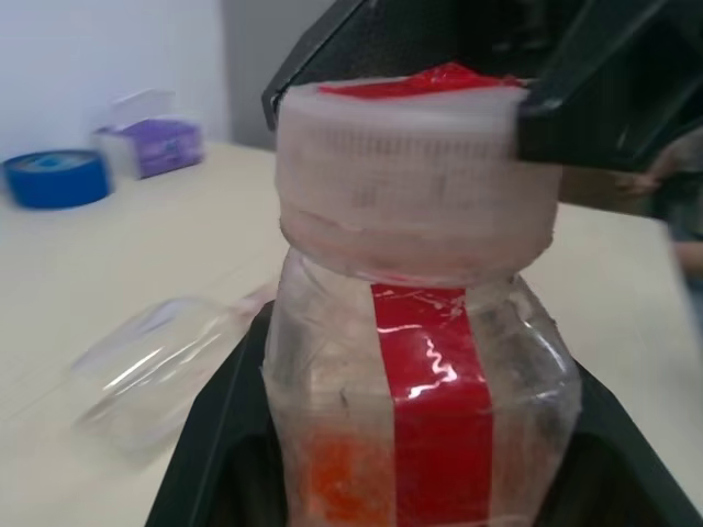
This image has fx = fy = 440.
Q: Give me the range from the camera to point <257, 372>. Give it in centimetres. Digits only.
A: 6.7
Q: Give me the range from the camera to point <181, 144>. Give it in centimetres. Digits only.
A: 69.2
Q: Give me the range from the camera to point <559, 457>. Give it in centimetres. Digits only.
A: 6.0
